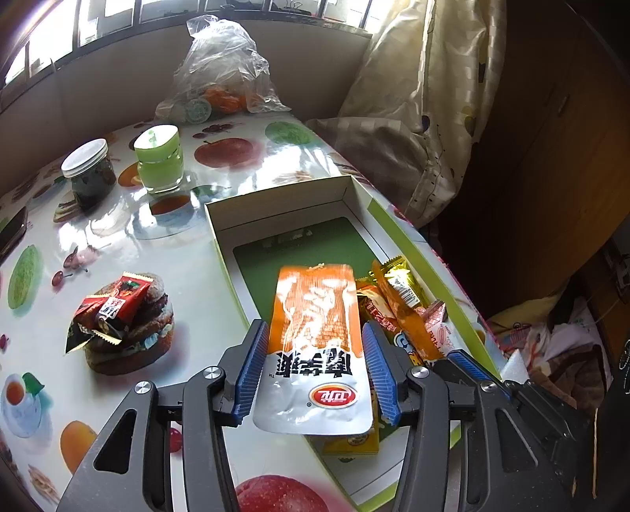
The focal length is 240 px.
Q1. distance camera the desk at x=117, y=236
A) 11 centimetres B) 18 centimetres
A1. B)

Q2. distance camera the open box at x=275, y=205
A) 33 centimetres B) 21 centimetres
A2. B)

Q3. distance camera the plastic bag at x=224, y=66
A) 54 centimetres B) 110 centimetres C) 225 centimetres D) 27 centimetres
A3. D)

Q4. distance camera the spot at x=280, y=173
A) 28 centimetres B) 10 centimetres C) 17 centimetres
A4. A)

